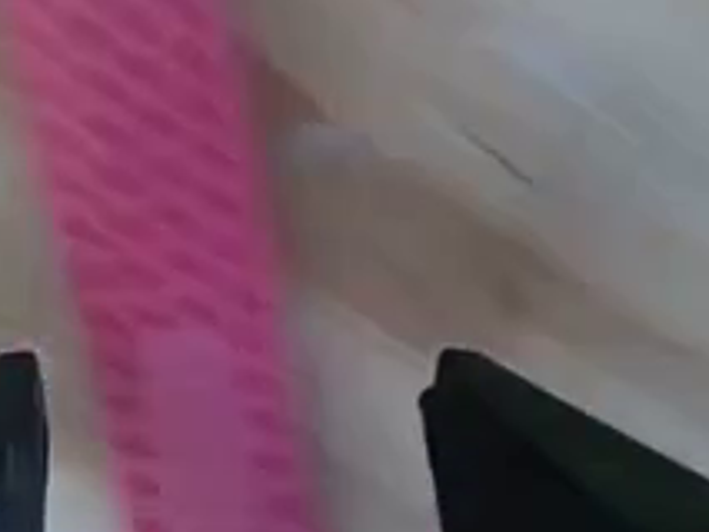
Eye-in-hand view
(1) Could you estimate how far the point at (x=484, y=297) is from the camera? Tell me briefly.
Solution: The distance between the lens and the point at (x=484, y=297) is 12.5 cm.
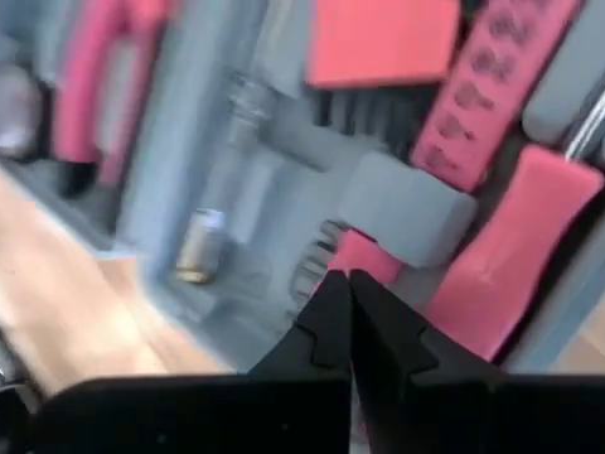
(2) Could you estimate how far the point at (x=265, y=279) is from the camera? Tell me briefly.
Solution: The distance between the lens and the point at (x=265, y=279) is 13.8 cm.
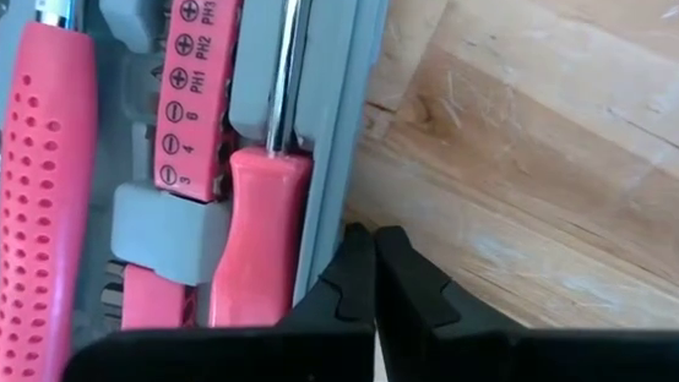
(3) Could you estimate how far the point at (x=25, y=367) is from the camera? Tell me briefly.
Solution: The distance between the lens and the point at (x=25, y=367) is 11.0 cm.
